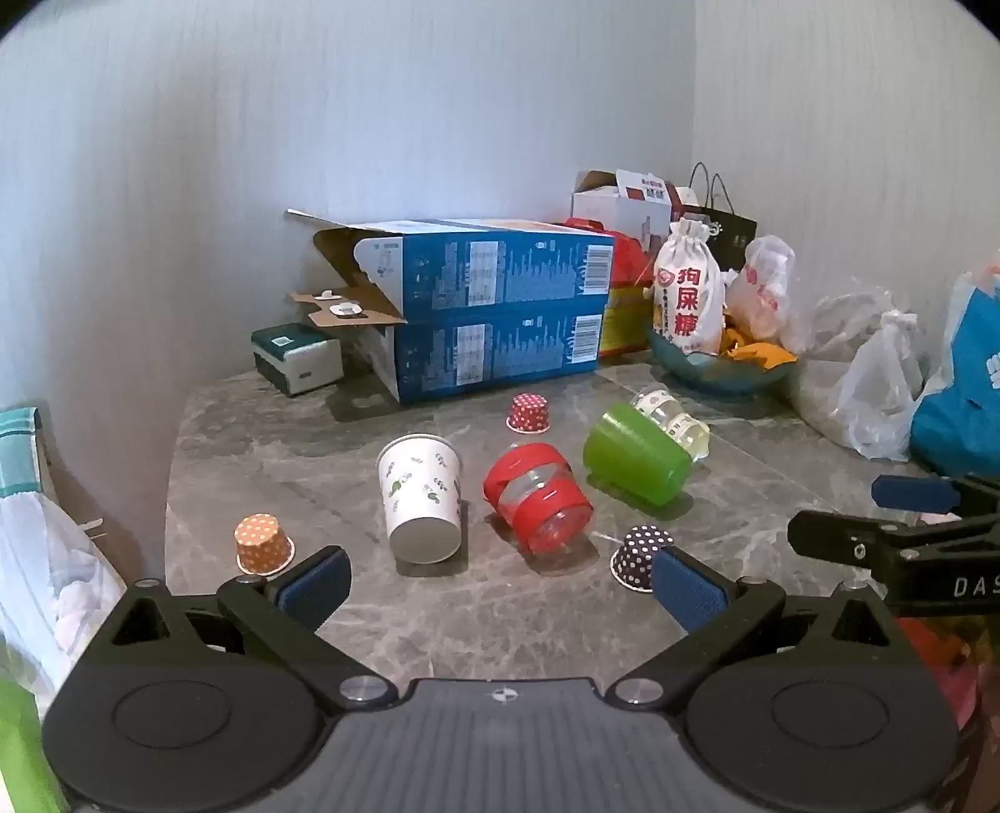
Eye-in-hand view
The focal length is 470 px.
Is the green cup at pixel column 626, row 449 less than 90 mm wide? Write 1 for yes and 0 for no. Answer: 1
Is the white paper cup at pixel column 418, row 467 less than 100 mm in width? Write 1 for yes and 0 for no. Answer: 1
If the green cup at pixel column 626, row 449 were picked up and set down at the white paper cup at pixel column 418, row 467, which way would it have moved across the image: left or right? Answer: Left.
